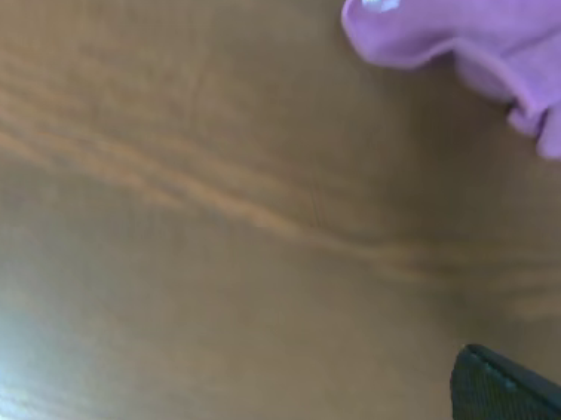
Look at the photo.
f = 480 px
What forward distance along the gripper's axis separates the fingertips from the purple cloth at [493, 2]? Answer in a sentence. Along where the gripper points, the separation between its tips and the purple cloth at [493, 2] is 36.6 centimeters.
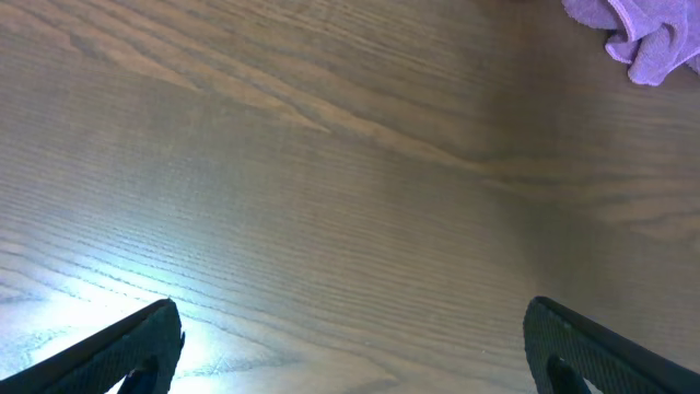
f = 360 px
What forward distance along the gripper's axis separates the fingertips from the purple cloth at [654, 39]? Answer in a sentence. Along where the gripper points, the separation between its tips and the purple cloth at [654, 39] is 26.6 centimeters.
